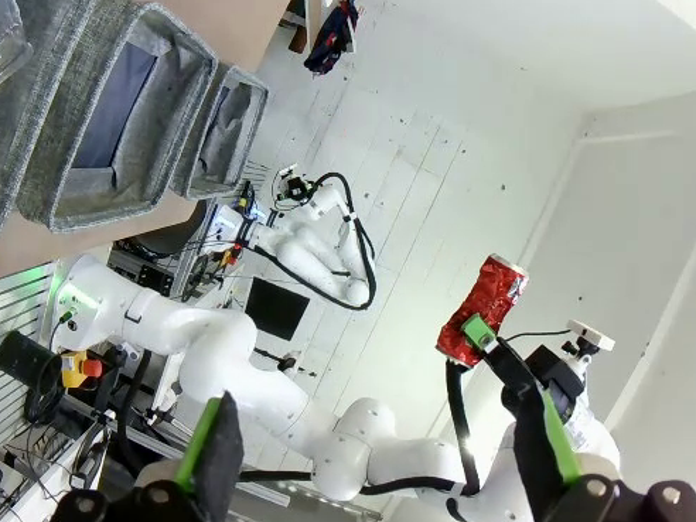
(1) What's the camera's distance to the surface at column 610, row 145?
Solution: 10.5 ft
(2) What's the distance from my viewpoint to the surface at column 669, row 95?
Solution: 8.5 ft
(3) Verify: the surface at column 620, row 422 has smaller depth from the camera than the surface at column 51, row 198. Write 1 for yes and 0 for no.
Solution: 0
